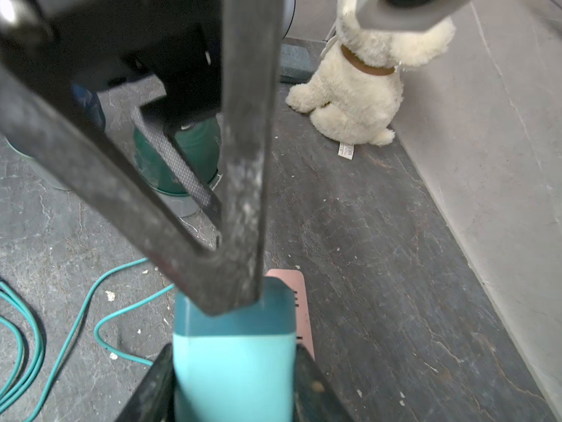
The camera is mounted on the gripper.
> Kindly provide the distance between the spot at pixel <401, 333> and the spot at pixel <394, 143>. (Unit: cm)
33 centimetres.
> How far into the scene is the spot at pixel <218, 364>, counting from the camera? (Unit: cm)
7 centimetres.
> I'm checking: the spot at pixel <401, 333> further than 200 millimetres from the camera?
Yep.
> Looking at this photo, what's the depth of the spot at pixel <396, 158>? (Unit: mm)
510 millimetres.
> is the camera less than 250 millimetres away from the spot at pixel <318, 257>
Nope.
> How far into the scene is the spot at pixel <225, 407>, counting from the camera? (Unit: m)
0.07 metres.
